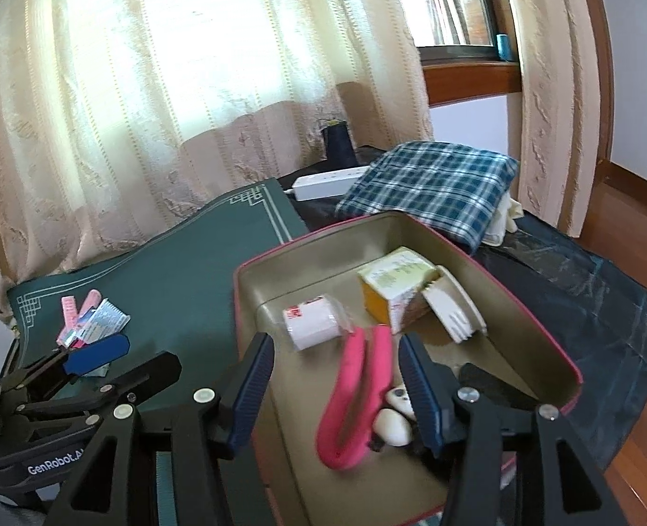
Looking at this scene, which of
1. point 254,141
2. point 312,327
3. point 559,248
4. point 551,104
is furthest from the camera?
point 551,104

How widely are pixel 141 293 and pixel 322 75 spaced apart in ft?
1.778

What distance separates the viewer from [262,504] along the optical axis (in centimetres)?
15.0

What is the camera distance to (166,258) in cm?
47.3

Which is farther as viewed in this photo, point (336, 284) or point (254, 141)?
point (254, 141)

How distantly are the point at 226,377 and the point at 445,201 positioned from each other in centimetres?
25.9

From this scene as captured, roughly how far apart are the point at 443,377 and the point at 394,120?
1.815 ft

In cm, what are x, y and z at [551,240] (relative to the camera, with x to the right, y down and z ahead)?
(26.7, -2.7, 26.2)

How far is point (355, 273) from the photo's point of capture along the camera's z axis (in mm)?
312

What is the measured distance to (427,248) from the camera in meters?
0.262

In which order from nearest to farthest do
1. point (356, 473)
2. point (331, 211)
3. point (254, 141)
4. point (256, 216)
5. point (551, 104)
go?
point (356, 473) < point (331, 211) < point (256, 216) < point (254, 141) < point (551, 104)

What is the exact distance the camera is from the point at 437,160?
329 mm

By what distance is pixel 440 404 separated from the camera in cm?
7.0

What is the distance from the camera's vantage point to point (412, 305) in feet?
0.738

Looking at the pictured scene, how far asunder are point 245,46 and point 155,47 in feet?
0.589

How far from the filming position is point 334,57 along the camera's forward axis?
513mm

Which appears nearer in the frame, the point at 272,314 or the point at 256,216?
the point at 272,314

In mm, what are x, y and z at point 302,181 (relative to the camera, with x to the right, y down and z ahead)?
(-38, -143, 496)

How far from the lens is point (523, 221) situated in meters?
0.294

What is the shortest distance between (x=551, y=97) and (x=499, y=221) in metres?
0.902

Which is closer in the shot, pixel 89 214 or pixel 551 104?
pixel 89 214

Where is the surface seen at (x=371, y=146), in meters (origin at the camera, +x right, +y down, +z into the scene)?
(0.110, -0.273, 0.634)

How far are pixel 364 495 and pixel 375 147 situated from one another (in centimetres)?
64.4
